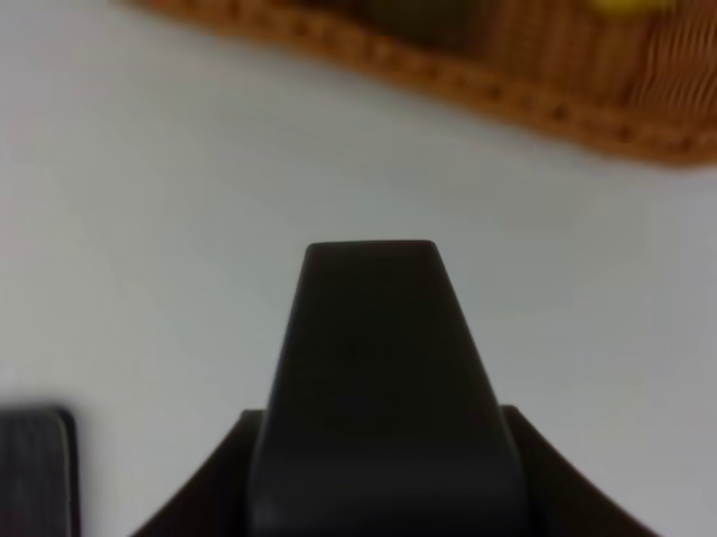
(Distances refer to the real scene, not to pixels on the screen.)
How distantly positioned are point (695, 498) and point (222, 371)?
0.234m

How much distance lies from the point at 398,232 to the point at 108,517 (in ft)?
0.610

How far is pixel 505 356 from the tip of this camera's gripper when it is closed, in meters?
0.216

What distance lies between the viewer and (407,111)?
0.326m

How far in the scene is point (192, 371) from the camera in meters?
0.313

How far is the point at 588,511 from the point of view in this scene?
0.083 meters

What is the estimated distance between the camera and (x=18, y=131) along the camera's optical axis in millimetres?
312

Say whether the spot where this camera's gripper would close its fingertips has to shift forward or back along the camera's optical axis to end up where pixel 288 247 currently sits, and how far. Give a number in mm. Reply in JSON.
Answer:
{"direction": "forward", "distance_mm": 199}

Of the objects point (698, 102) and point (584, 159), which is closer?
point (698, 102)

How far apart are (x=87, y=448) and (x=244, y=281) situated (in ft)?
0.336

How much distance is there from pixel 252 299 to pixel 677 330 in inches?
8.12

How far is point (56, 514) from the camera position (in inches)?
11.58

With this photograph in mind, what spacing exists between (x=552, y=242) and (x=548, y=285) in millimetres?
21

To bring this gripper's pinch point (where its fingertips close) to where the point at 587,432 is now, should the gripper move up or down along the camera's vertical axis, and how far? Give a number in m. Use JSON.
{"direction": "down", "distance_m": 0.045}

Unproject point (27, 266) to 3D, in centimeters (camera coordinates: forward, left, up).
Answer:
(31.0, 14.9, 0.3)

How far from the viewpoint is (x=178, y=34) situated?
31.9 centimetres

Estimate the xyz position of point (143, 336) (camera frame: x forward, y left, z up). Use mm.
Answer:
(312, 98, -29)

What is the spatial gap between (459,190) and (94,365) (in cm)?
18.9

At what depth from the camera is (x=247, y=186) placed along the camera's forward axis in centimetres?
31.9

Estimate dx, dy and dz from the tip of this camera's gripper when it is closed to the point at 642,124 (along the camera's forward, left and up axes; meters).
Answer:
(0.145, -0.107, 0.089)

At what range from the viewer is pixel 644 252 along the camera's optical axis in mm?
333

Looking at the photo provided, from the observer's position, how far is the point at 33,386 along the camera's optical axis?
0.308m

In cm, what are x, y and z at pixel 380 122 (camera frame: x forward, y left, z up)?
(32.5, -1.2, 7.3)
